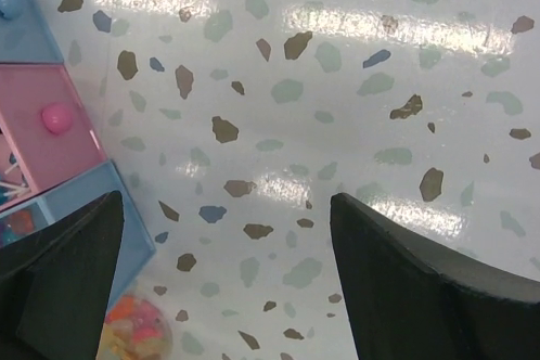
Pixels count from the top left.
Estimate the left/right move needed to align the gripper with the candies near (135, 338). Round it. 6 cm left
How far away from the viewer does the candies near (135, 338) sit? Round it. 29 cm
